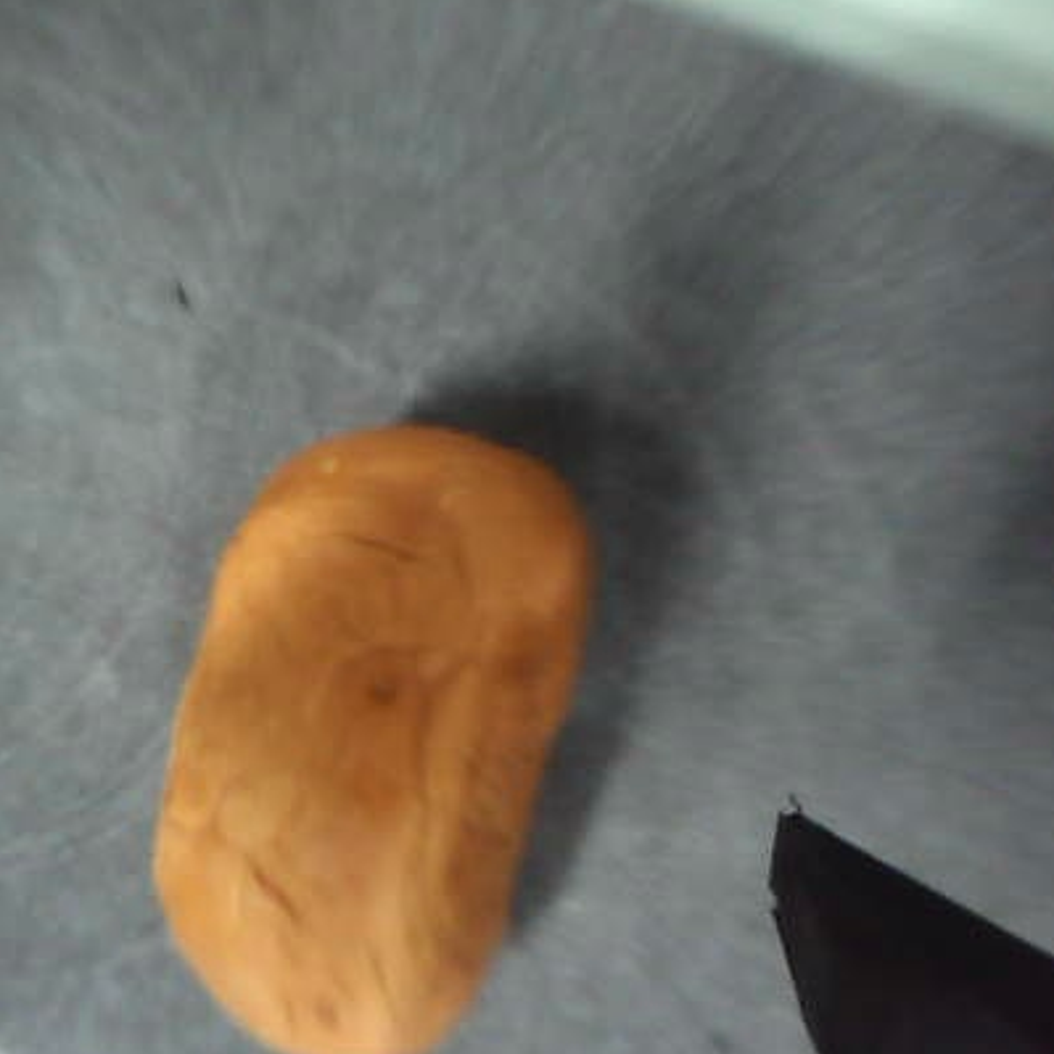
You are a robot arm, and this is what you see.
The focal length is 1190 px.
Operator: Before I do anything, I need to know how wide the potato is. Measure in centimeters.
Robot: 4.9 cm
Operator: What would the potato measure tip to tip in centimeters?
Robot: 8.7 cm
